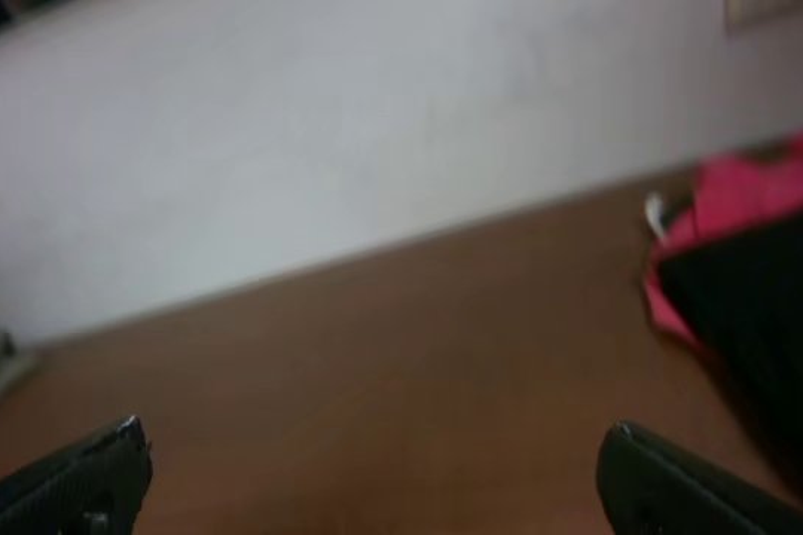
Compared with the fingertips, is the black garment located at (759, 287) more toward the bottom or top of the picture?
top
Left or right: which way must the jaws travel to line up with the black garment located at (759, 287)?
right
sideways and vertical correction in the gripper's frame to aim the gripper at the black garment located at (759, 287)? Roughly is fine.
10 in right / 3 in down
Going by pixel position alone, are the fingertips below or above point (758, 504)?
above
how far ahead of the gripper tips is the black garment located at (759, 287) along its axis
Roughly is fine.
8 in
